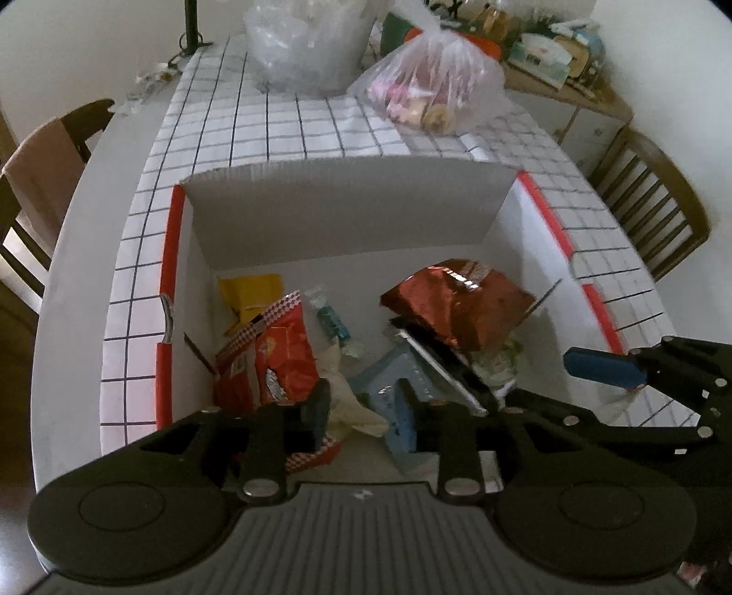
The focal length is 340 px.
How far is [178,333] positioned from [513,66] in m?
0.950

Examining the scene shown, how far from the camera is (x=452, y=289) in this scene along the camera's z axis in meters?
0.230

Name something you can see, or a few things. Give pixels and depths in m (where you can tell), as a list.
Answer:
- open white cardboard box [348, 211]: 0.266 m
- brown foil bag [462, 302]: 0.224 m
- teal wrapped candy [332, 321]: 0.268 m
- light blue pouch [389, 371]
- red-orange packet [279, 353]: 0.189 m
- yellow packet [250, 289]: 0.258 m

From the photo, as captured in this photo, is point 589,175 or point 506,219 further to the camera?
point 589,175

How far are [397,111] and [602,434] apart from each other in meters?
0.465

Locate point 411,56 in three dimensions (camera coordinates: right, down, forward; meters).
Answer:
(0.067, -0.336, 0.373)

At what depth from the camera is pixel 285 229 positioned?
0.265m

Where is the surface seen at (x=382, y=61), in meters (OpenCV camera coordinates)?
(0.028, -0.343, 0.395)

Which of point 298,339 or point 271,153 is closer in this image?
point 298,339

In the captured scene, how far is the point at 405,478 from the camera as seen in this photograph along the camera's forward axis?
22.3 centimetres

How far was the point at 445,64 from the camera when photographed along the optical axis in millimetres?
368

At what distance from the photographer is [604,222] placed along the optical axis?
41.6 centimetres

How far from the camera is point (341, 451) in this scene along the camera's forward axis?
22.7cm

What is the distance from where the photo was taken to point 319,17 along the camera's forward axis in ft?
1.196

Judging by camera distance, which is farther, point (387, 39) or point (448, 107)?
point (387, 39)

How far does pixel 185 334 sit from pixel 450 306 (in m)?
0.171

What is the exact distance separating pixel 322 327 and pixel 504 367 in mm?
146

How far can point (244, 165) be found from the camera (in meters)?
0.210
